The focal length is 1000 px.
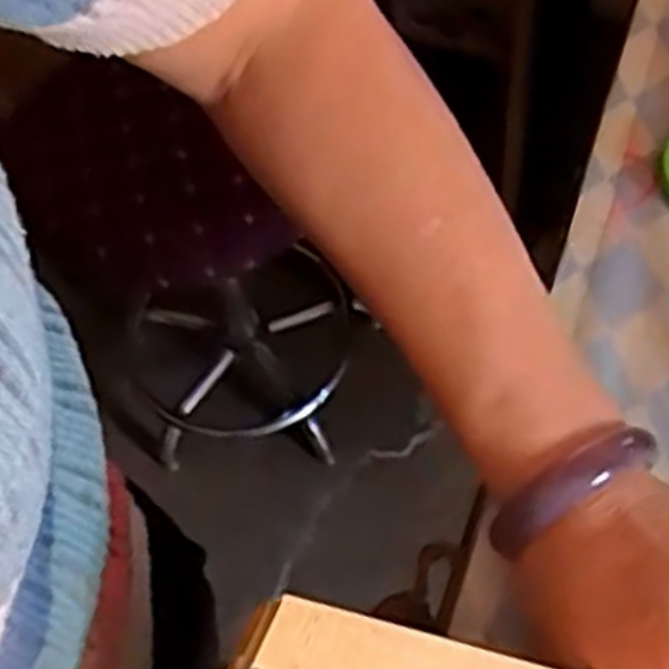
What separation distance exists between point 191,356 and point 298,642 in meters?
1.068

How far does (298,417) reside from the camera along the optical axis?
1.319 meters

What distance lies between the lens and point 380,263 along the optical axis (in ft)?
1.180

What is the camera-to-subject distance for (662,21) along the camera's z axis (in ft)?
1.753

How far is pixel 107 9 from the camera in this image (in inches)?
11.10

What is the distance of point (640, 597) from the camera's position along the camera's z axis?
12.65 inches

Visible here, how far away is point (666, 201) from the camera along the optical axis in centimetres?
47.2

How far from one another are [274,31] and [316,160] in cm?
4.7

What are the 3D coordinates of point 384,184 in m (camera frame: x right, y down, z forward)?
(0.018, -0.054, 0.348)

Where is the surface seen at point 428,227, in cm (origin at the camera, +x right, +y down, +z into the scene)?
(3.3, -3.8, 34.8)

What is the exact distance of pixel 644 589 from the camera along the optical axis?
322 mm

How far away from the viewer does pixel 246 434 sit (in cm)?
131.3

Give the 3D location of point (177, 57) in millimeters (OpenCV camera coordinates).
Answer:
(-53, -94, 333)

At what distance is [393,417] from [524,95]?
51.0 centimetres

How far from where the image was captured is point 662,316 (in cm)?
43.9
